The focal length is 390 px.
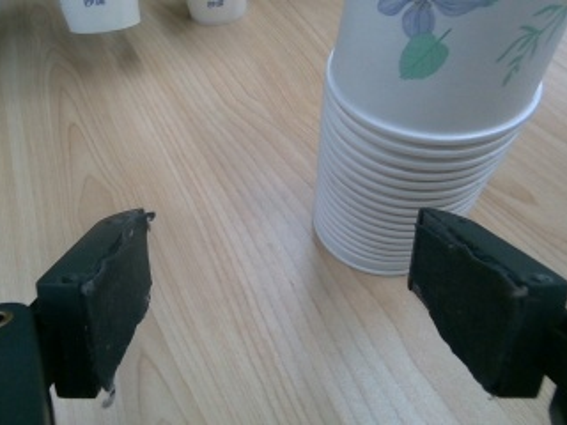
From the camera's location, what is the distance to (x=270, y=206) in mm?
227

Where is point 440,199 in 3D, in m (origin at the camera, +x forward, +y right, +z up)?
(0.149, 0.058, 0.005)

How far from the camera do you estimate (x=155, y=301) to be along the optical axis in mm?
193

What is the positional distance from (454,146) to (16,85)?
33.9 cm

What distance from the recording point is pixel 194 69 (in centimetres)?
30.6

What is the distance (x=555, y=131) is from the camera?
0.257 metres

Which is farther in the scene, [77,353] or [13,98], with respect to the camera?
[13,98]

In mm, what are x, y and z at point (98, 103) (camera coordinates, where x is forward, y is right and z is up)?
(285, -143, 84)

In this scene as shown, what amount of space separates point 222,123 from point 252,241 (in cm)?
10.0

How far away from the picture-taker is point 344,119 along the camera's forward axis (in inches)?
5.43

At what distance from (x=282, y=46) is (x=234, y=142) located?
115 millimetres

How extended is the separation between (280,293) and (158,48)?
250 mm

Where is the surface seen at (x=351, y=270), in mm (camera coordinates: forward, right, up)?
(202, 35, -30)

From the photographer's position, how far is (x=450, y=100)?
11.4 centimetres

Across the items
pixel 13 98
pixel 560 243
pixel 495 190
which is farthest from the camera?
pixel 13 98

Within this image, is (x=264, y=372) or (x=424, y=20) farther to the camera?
(x=264, y=372)

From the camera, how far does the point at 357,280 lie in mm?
199

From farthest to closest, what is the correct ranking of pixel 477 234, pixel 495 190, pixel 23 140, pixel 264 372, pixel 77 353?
pixel 23 140, pixel 495 190, pixel 264 372, pixel 477 234, pixel 77 353

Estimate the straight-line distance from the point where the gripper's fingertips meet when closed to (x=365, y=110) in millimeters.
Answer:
51

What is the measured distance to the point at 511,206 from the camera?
224mm

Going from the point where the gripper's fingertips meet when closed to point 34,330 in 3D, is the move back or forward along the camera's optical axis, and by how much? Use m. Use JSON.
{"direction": "back", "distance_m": 0.054}

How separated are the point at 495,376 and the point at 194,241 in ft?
0.545

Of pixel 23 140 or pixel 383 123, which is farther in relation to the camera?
pixel 23 140

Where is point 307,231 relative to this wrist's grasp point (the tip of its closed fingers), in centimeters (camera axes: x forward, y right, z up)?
(10.3, 1.4, -0.4)

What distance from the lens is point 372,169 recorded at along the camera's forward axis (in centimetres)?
14.3

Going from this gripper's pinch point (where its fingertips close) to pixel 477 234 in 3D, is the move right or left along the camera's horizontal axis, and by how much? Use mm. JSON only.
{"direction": "right", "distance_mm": 43}

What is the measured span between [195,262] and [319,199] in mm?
74
